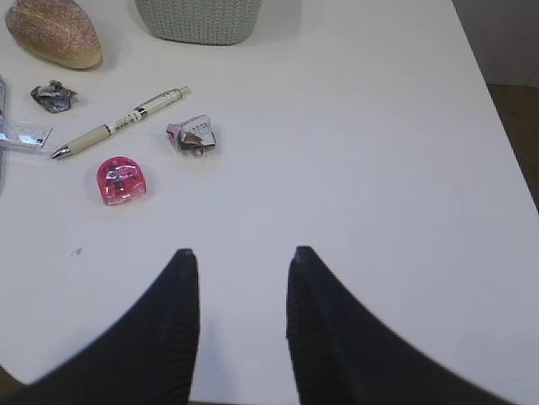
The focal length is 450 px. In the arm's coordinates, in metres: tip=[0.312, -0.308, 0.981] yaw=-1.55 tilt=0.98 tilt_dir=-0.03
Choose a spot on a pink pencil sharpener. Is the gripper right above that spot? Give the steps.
Pink pencil sharpener: pixel (121, 180)
Spot straight below the gripper: (214, 376)
Error right in the image ≈ -0.080 m
Error up in the image ≈ 0.149 m
Image right, in the arm's axes = (cos(yaw), sin(yaw)) = (cos(-1.55), sin(-1.55)) = (0.021, -1.000)
Image up, in the arm's axes = (-sin(yaw), cos(yaw)) = (1.000, 0.021)
Move = error right × image right + error up × image up = -0.080 × (0.021, -1.000) + 0.149 × (1.000, 0.021) = (0.147, 0.083) m
Target = tip + move = (0.312, -0.308) + (0.147, 0.083) = (0.459, -0.225) m
Distance to move = √(0.147² + 0.083²) = 0.169 m
Lined up (within 0.02 m)? 0.169 ≥ 0.02, so no
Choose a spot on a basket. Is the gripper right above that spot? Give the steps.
Basket: pixel (195, 2)
Spot straight below the gripper: (214, 376)
Error right in the image ≈ -0.026 m
Error up in the image ≈ 0.348 m
Image right, in the arm's axes = (cos(yaw), sin(yaw)) = (cos(-1.55), sin(-1.55)) = (0.021, -1.000)
Image up, in the arm's axes = (-sin(yaw), cos(yaw)) = (1.000, 0.021)
Move = error right × image right + error up × image up = -0.026 × (0.021, -1.000) + 0.348 × (1.000, 0.021) = (0.347, 0.033) m
Target = tip + move = (0.312, -0.308) + (0.347, 0.033) = (0.659, -0.275) m
Distance to move = √(0.347² + 0.033²) = 0.349 m
Lined up (within 0.02 m)? 0.349 ≥ 0.02, so no
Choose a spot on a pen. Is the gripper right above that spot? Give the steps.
Pen: pixel (99, 134)
Spot straight below the gripper: (214, 376)
Error right in the image ≈ -0.109 m
Error up in the image ≈ 0.206 m
Image right, in the arm's axes = (cos(yaw), sin(yaw)) = (cos(-1.55), sin(-1.55)) = (0.021, -1.000)
Image up, in the arm's axes = (-sin(yaw), cos(yaw)) = (1.000, 0.021)
Move = error right × image right + error up × image up = -0.109 × (0.021, -1.000) + 0.206 × (1.000, 0.021) = (0.204, 0.113) m
Target = tip + move = (0.312, -0.308) + (0.204, 0.113) = (0.516, -0.195) m
Distance to move = √(0.204² + 0.113²) = 0.233 m
Lined up (within 0.02 m)? 0.233 ≥ 0.02, so no
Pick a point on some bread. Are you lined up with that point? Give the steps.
Bread: pixel (47, 23)
Spot straight below the gripper: (214, 376)
Error right in the image ≈ -0.167 m
Error up in the image ≈ 0.314 m
Image right, in the arm's axes = (cos(yaw), sin(yaw)) = (cos(-1.55), sin(-1.55)) = (0.021, -1.000)
Image up, in the arm's axes = (-sin(yaw), cos(yaw)) = (1.000, 0.021)
Move = error right × image right + error up × image up = -0.167 × (0.021, -1.000) + 0.314 × (1.000, 0.021) = (0.310, 0.174) m
Target = tip + move = (0.312, -0.308) + (0.310, 0.174) = (0.622, -0.134) m
Distance to move = √(0.310² + 0.174²) = 0.355 m
Lined up (within 0.02 m)? 0.355 ≥ 0.02, so no
